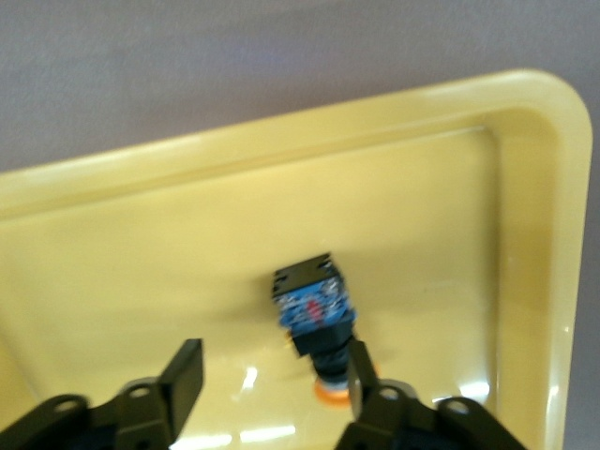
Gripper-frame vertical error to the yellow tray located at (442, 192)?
2.9in up
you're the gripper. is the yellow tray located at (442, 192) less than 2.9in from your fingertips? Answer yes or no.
no
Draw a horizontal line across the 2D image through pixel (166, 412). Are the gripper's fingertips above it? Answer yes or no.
yes
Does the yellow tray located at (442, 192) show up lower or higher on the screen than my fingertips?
higher
